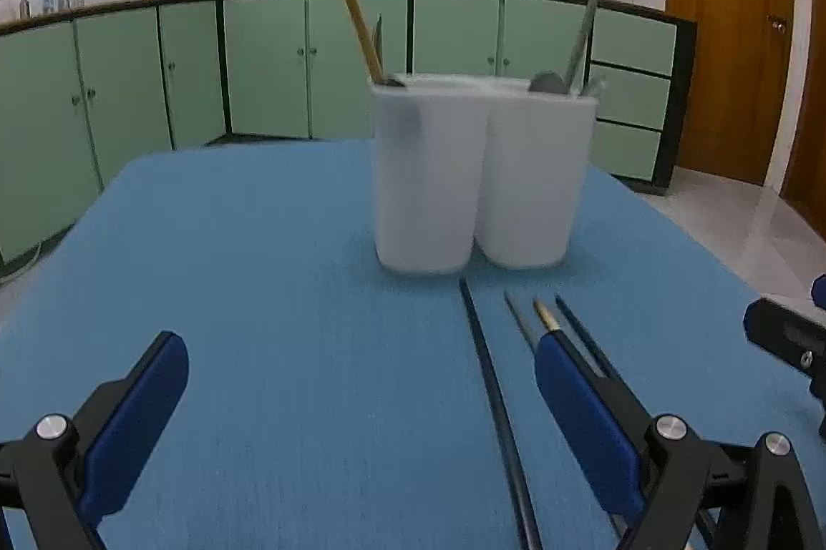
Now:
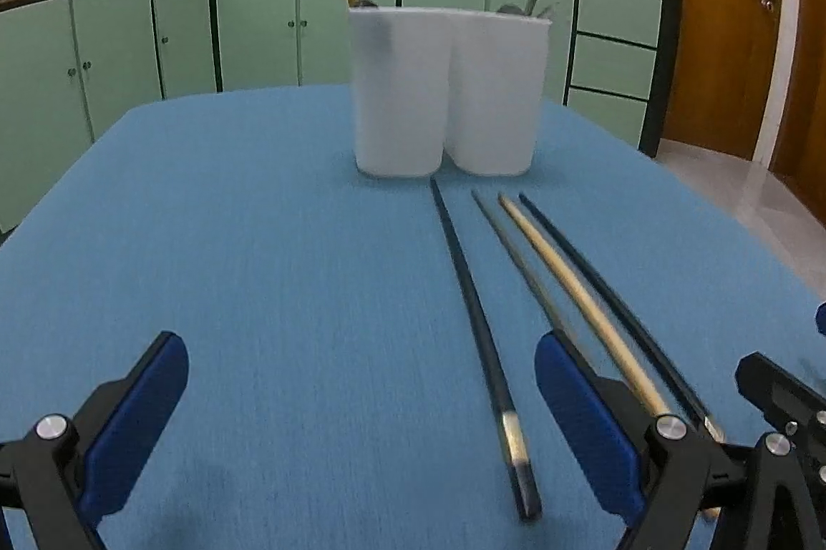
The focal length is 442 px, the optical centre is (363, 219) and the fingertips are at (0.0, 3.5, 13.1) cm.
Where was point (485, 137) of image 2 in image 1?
[518, 225]
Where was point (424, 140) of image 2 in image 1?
[453, 232]
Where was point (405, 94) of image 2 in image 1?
[436, 187]
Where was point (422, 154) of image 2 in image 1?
[450, 248]
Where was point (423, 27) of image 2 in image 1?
[456, 109]
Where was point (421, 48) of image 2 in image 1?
[453, 133]
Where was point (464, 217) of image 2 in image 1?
[497, 330]
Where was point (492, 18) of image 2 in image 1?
[534, 99]
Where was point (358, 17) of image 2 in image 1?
[384, 98]
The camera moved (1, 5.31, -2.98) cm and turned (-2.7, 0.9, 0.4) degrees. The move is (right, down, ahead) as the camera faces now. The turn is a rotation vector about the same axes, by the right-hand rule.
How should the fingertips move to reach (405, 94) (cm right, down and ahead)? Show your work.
In image 1: (436, 187)
Lens distortion: small
With the camera's turn undone = (436, 187) rotated by (2.7, -0.9, -0.4) degrees = (429, 166)
Disparity in y = 166 − 94 = 72 px
Pixels from centre = 166 − 219 = -53 px
Depth = (focal length × move down − pixels from centre × move ahead) / disparity = (442 × 5.31 − (-53) × (-2.98)) / 72 = (2347.02 − 157.94) / 72 = 2189.08 / 72 = 30.4 cm
Right of the camera ≈ 3.0 cm
Down from the camera ≈ -8.9 cm
From the fingertips = (right, down, depth) − fingertips = (3.0, -8.9, 30.4) − (0.0, 3.5, 13.1) = (3.0, -12.4, 17.3) cm
Is that point where the fingertips would close? no
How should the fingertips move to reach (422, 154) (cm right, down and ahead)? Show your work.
In image 1: (450, 248)
Lens distortion: small
With the camera's turn undone = (450, 248) rotated by (2.7, -0.9, -0.4) degrees = (443, 226)
Disparity in y = 226 − 154 = 72 px
Pixels from centre = 226 − 219 = 7 px
Depth = (focal length × move down − pixels from centre × move ahead) / disparity = (442 × 5.31 − 7 × (-2.98)) / 72 = (2347.02 − (-20.86)) / 72 = 2367.88 / 72 = 32.9 cm
Right of the camera = (x − centre x) × depth / focal length = (422 − 363) × 32.9 / 442 = 4.4 cm
Down from the camera = (y − centre y) × depth / focal length = (154 − 219) × 32.9 / 442 = -4.8 cm
From the fingertips = (right, down, depth) − fingertips = (4.4, -4.8, 32.9) − (0.0, 3.5, 13.1) = (4.4, -8.3, 19.8) cm
Is that point where the fingertips would close? no
